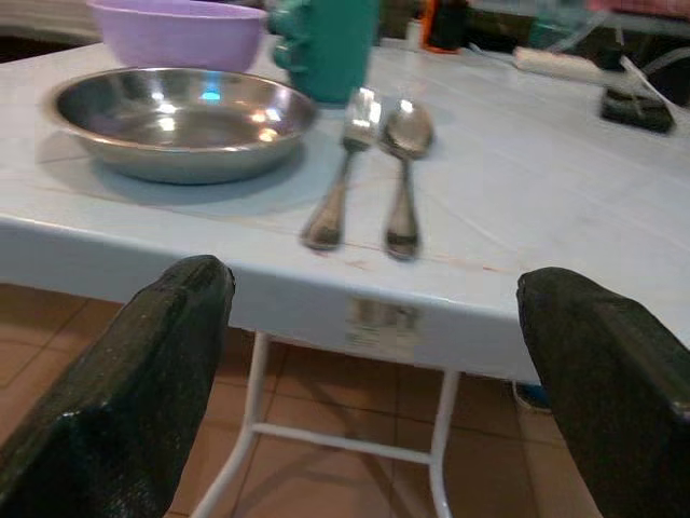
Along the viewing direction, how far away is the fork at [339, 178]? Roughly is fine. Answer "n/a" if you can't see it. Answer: The z-distance from the camera to the fork at [339, 178] is 272 mm.
